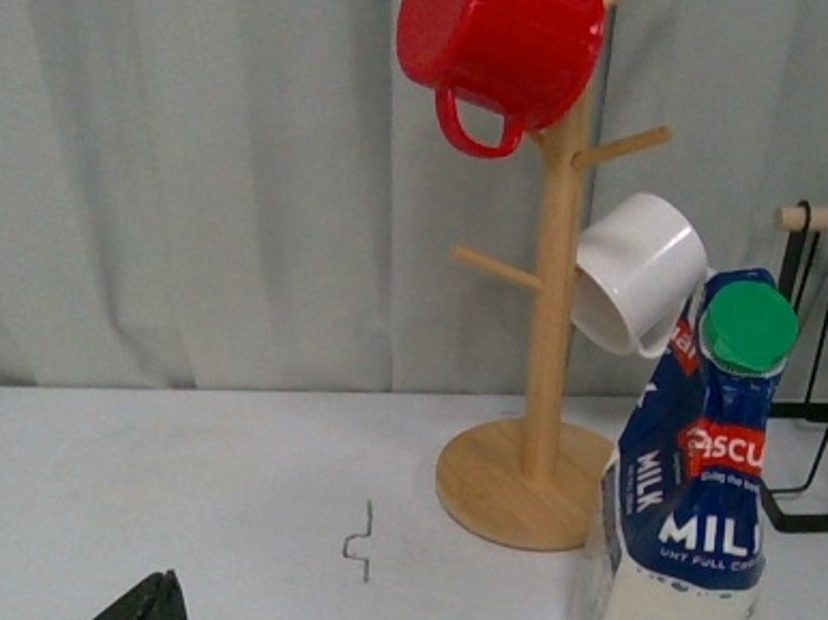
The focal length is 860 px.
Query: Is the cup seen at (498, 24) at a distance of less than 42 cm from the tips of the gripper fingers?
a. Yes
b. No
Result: a. Yes
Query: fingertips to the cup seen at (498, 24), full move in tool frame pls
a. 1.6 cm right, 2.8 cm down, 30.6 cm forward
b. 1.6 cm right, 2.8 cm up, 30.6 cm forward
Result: b. 1.6 cm right, 2.8 cm up, 30.6 cm forward
